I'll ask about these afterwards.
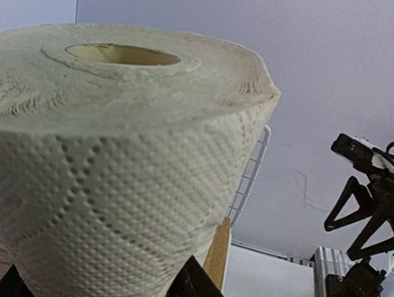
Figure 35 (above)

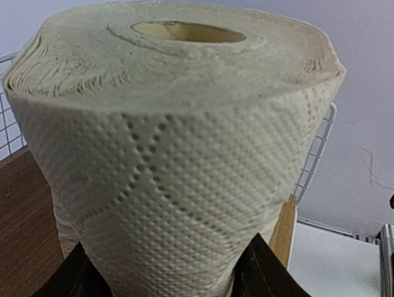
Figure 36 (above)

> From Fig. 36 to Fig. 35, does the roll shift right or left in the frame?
left
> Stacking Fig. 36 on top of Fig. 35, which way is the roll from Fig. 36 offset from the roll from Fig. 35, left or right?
right
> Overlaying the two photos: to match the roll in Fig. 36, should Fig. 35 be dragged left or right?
right
